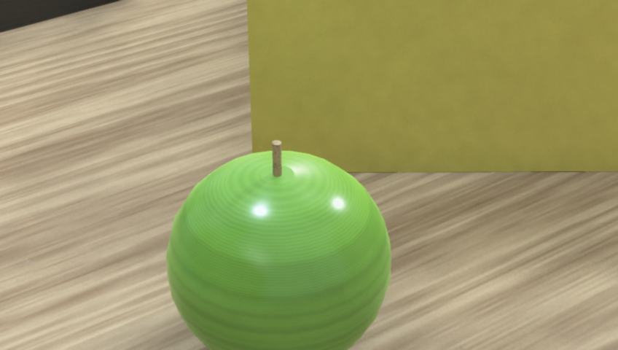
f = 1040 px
How much farther the spot at pixel (240, 151) is than the spot at pixel (210, 238) from the camera: 5 inches.
Out of the spot at pixel (309, 348) and the spot at pixel (435, 117), closest to the camera is the spot at pixel (309, 348).
The spot at pixel (115, 208) has a depth from the camera of 15 inches.
The distance of the spot at pixel (309, 348) from the spot at pixel (435, 117) is about 5 inches.
